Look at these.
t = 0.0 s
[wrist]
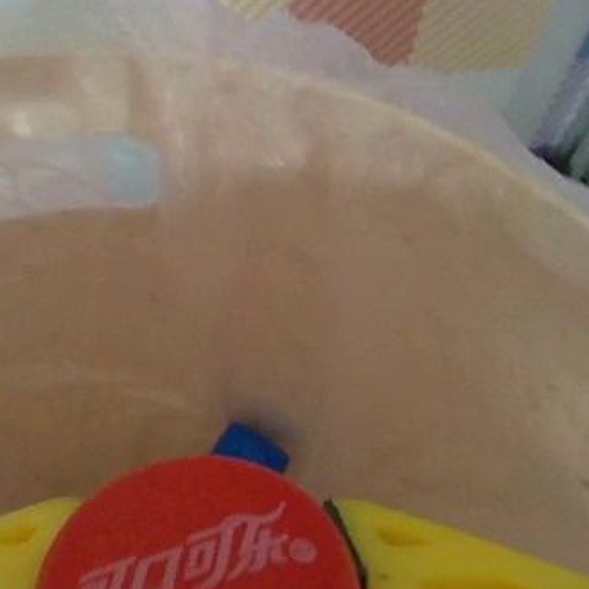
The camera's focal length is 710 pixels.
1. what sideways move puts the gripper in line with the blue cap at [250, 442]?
With respect to the gripper tips, the lateral displacement of the blue cap at [250, 442] is 0.019 m to the right.
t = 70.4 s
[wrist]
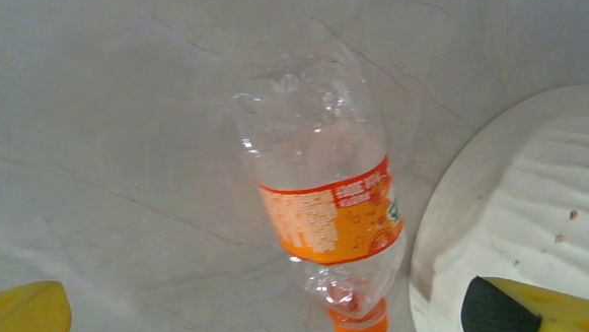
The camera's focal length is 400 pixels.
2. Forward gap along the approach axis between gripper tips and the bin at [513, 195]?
Along the tool axis, the bin at [513, 195] sits beyond the tool tip by 0.085 m.
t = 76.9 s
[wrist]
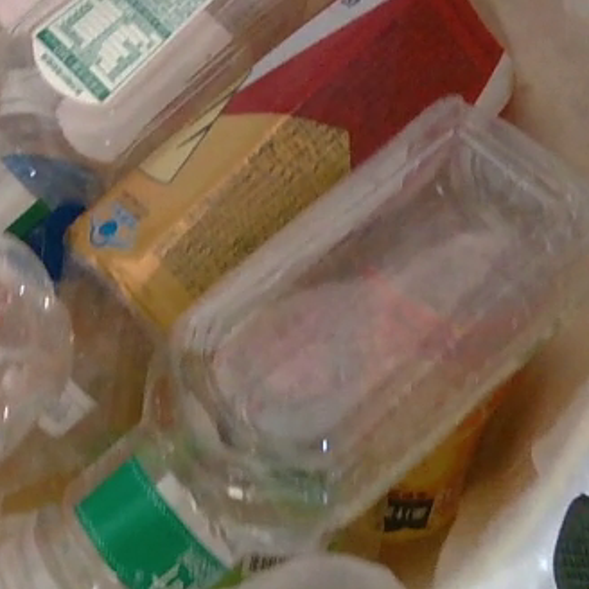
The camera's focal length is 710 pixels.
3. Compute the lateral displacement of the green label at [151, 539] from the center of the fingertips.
The sideways correction needed to align the end effector with the green label at [151, 539] is 0.012 m to the left.
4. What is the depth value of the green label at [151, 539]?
Along the camera's viewing axis, the green label at [151, 539] is 0.154 m out.
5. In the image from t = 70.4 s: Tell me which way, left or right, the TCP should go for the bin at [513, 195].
To grasp the bin at [513, 195], the jaws have to slide right.
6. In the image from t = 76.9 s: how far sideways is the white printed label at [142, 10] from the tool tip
The off-center distance of the white printed label at [142, 10] from the gripper centerline is 0.019 m to the left.
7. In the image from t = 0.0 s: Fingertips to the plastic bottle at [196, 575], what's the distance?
The straight-line distance between the gripper tips and the plastic bottle at [196, 575] is 0.028 m.
